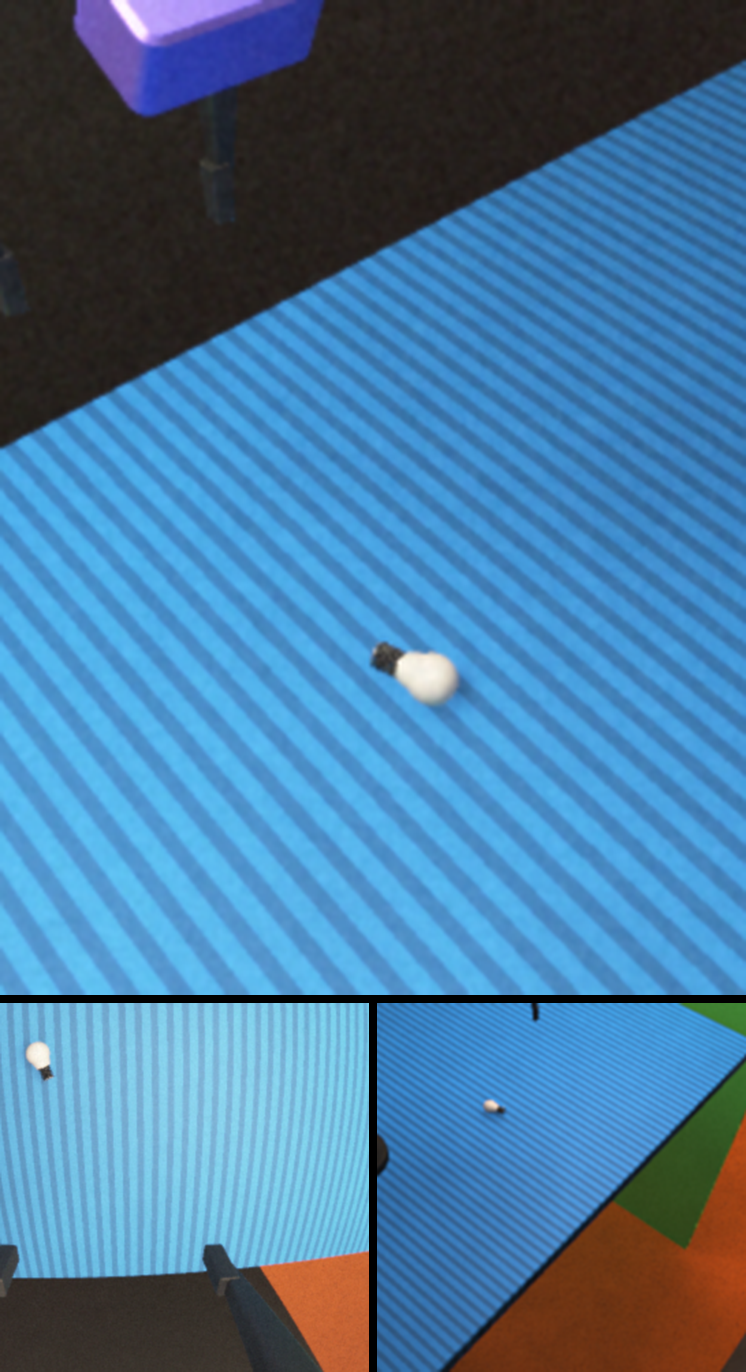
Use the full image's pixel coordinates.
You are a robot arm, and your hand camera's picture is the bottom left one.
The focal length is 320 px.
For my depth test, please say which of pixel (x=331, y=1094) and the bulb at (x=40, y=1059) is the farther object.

Pixel (x=331, y=1094).

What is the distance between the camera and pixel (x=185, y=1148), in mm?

304mm.

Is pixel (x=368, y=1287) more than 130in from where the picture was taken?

No.

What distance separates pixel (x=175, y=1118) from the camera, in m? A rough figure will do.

0.29m.

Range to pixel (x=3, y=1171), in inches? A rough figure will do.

11in.

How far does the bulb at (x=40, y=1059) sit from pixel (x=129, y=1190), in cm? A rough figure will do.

15cm.

